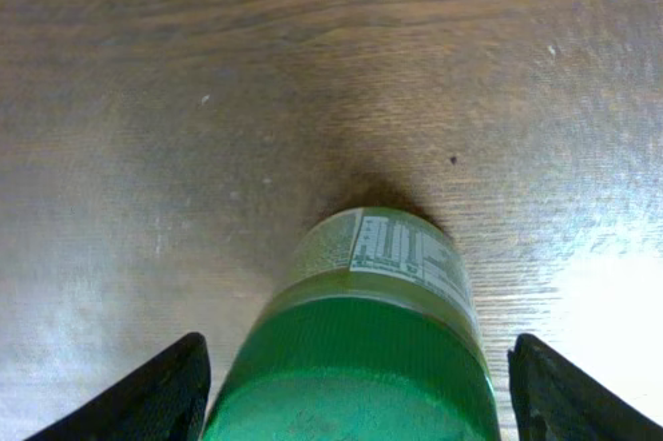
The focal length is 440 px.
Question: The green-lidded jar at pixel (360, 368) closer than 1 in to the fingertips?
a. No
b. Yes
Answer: b. Yes

